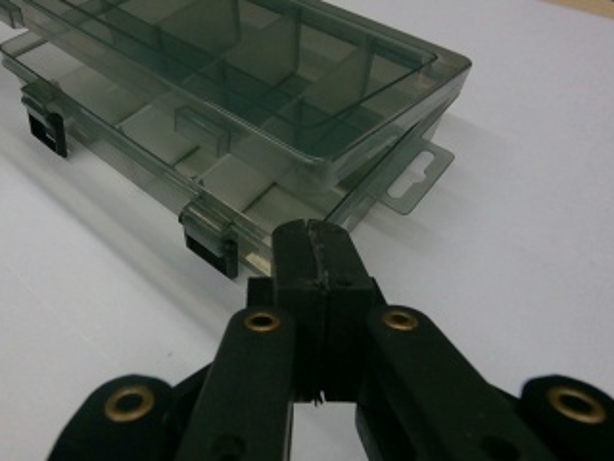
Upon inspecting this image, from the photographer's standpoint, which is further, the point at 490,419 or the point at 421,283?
the point at 421,283

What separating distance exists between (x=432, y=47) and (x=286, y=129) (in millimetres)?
85

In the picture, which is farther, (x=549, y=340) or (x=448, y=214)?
(x=448, y=214)

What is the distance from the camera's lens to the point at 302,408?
0.152 meters

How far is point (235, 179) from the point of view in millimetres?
178

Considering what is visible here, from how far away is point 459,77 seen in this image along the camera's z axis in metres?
0.194

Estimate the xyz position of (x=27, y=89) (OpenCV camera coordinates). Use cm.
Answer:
(-13.6, -6.9, 19.1)

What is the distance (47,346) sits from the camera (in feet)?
0.512

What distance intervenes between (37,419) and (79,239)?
0.078 meters

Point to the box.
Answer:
[248, 87]

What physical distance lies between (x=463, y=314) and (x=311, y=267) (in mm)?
116

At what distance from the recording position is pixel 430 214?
20.8 centimetres

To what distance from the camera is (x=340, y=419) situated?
0.151 m

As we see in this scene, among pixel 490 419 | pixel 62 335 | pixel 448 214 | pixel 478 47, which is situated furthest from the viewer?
pixel 478 47

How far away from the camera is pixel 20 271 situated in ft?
0.568

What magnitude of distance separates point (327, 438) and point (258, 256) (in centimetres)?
6.9

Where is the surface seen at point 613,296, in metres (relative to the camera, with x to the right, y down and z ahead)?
(0.129, 0.028, 0.189)

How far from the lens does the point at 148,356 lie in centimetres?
15.7
